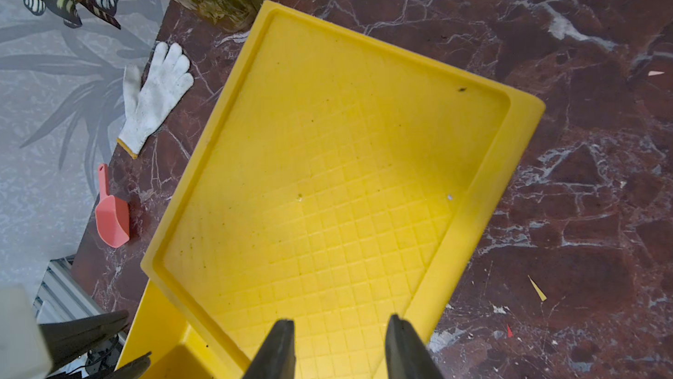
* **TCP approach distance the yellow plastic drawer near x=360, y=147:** 0.097 m
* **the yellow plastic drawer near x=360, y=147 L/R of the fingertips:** right
